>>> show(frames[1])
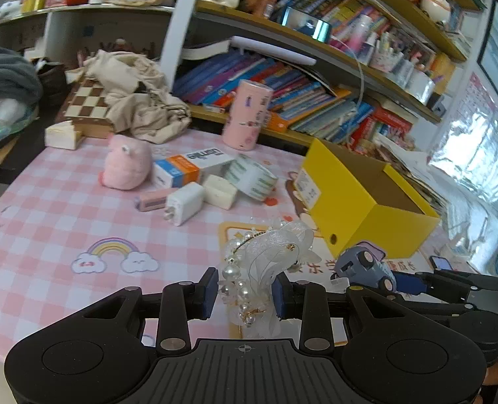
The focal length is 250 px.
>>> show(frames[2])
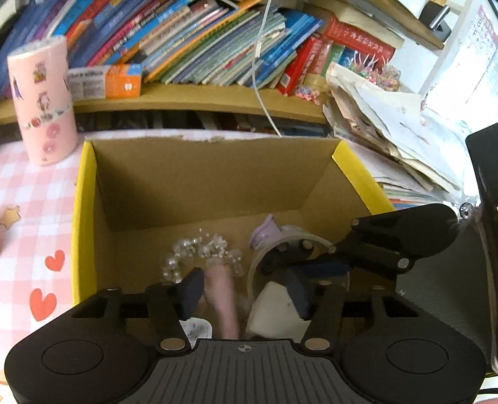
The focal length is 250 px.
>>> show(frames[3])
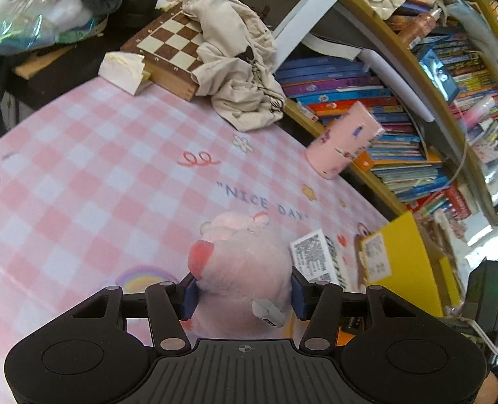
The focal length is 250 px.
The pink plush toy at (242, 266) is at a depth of 0.12 m.
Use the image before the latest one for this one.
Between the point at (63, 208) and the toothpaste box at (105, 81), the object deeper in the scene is the toothpaste box at (105, 81).
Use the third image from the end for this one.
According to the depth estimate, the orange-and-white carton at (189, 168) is 0.38 m from the camera.
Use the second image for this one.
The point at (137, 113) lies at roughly 0.39 m from the camera.
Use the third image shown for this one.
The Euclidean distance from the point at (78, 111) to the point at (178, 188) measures 0.16 m.
